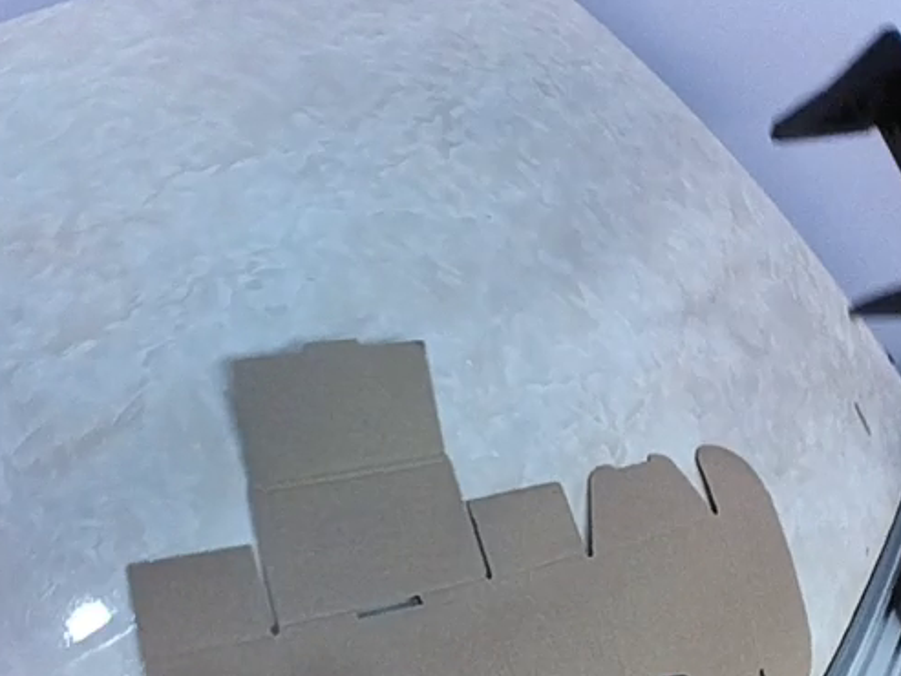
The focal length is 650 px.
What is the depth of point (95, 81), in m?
0.345
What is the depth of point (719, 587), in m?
0.346
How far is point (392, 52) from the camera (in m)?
0.442
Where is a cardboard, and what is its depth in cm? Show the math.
Location: (362, 525)
Opposite edges: (327, 344), (382, 605)
Size in the image = √((382 - 327)² + (605 - 344)²) = 267 px
Real size ≈ 13.1 cm
Depth = focal length × real size / size in the image = 650 × 13.1 / 267 = 31.9 cm
